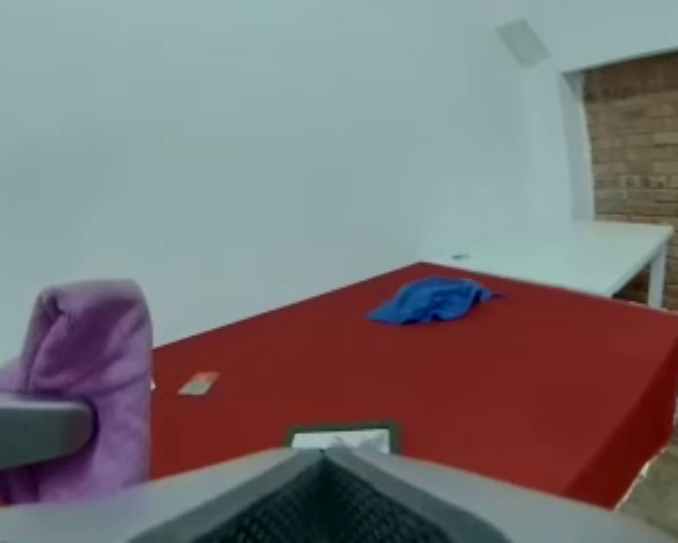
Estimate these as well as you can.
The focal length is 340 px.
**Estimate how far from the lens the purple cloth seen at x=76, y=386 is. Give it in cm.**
12.9 centimetres.

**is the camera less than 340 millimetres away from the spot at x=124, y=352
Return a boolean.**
True

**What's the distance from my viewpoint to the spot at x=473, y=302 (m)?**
0.761 metres.

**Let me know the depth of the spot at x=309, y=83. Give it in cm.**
91.1 centimetres.

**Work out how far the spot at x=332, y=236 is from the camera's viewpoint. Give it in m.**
1.002 metres.

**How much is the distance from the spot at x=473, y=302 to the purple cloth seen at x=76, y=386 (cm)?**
76.3 centimetres.

